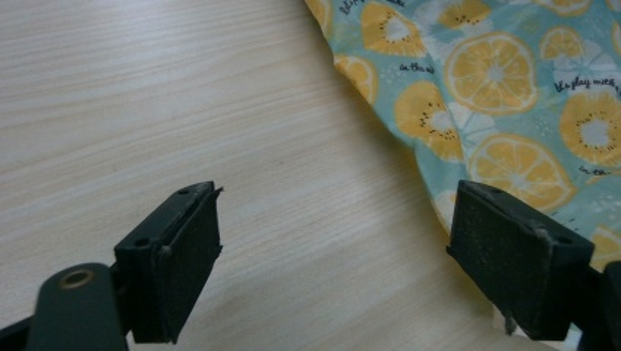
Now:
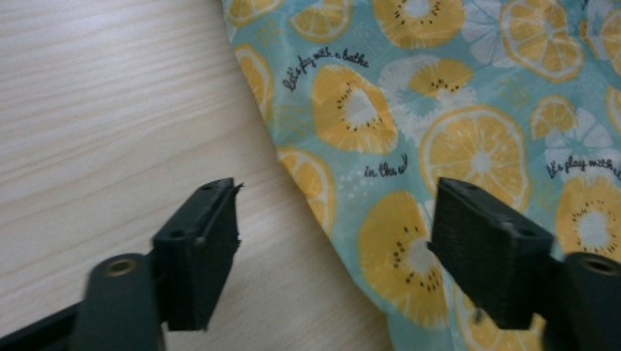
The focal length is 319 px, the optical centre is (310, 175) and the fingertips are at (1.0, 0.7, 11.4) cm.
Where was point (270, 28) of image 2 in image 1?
out of view
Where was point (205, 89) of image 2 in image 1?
[277, 29]
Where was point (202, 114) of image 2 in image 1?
[275, 44]
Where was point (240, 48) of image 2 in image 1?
out of view
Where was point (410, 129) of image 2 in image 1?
[438, 53]
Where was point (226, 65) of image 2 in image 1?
[292, 13]
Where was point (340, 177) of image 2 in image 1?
[381, 70]
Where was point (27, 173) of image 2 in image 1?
[154, 71]
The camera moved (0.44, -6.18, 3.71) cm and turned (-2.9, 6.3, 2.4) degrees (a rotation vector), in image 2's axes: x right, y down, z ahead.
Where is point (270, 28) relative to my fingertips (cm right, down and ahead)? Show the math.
Same point in image 1: out of view, so can't triangulate
Depth ≈ 14.4 cm
Right of the camera = (x - centre x) * depth / focal length = (270 - 310) * 14.4 / 319 = -1.8 cm
Down from the camera = (y - centre y) * depth / focal length = (28 - 175) * 14.4 / 319 = -6.6 cm
From the fingertips = (right, down, depth) - fingertips = (-1.8, -6.6, 14.4) - (1.0, 0.7, 11.4) = (-2.8, -7.3, 3.0) cm
Between the fingers? no
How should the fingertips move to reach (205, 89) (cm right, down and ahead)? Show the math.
Same point in image 1: (277, 29)
Lens distortion: small
With the camera's turn undone = (277, 29) rotated by (2.9, -6.3, -2.4) degrees = (233, 8)
Shift in y = 8 - 89 = -81 px
Pixels from centre = 8 - 175 = -167 px
Depth = (focal length * move down - pixels from centre * move ahead) / shift = (319 * (-6.18) - (-167) * 3.71) / (-81) = (-1971.42 - (-619.57)) / (-81) = -1351.85 / (-81) = 16.7 cm
Right of the camera = (x - centre x) * depth / focal length = (205 - 310) * 16.7 / 319 = -5.5 cm
Down from the camera = (y - centre y) * depth / focal length = (89 - 175) * 16.7 / 319 = -4.5 cm
From the fingertips = (right, down, depth) - fingertips = (-5.5, -4.5, 16.7) - (1.0, 0.7, 11.4) = (-6.5, -5.2, 5.3) cm
Between the fingers? no
